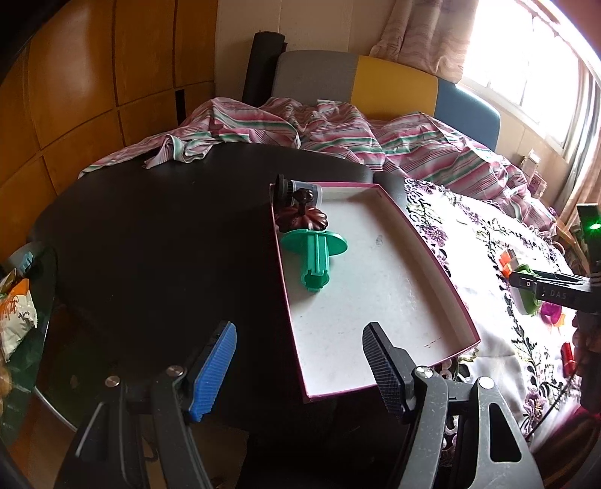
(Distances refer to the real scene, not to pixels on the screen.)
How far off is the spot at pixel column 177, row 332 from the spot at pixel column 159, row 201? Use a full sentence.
In the real scene, the spot at pixel column 159, row 201 and the spot at pixel column 177, row 332 are separated by 0.270 m, point to point.
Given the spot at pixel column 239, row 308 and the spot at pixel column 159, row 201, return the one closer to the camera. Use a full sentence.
Of the two, the spot at pixel column 239, row 308 and the spot at pixel column 159, row 201, the one nearest the camera is the spot at pixel column 239, row 308.
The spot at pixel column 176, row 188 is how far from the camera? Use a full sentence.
Seen from the camera, the spot at pixel column 176, row 188 lies at a depth of 0.389 m.
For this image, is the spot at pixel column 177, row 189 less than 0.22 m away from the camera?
no
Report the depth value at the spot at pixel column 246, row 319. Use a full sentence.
The z-distance from the camera to the spot at pixel column 246, row 319 is 0.225 m.
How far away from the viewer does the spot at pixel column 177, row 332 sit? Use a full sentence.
The spot at pixel column 177, row 332 has a depth from the camera of 0.205 m.
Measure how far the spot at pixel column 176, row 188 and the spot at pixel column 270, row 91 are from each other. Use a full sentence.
The distance separating the spot at pixel column 176, row 188 and the spot at pixel column 270, row 91 is roughly 0.888 m.
